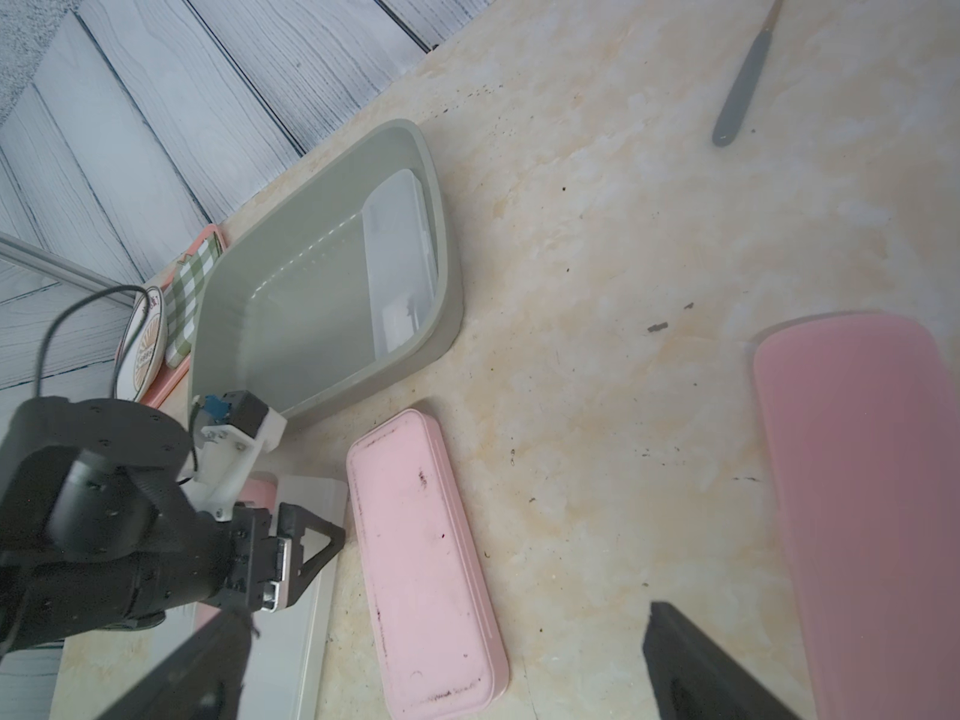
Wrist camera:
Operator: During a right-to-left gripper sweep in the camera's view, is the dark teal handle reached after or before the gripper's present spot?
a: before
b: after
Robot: a: before
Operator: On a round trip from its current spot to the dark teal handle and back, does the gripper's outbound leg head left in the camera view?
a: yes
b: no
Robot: b: no
